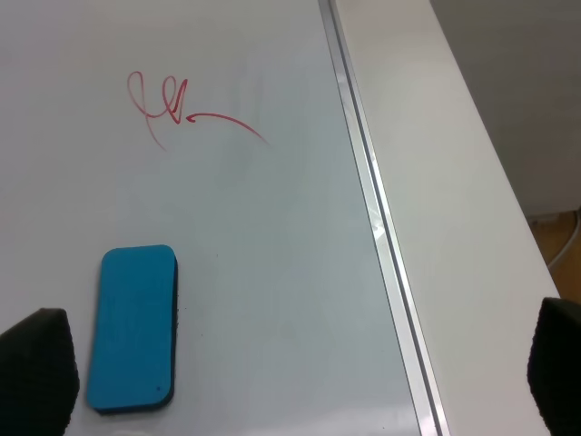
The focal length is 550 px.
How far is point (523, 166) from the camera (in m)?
1.131
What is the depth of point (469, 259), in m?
0.434
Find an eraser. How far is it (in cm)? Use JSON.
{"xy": [132, 328], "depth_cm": 38.8}
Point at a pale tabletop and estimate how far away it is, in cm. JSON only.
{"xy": [454, 182], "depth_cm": 48.4}
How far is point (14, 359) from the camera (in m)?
0.096
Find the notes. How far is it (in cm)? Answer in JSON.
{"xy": [177, 109], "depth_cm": 53.0}
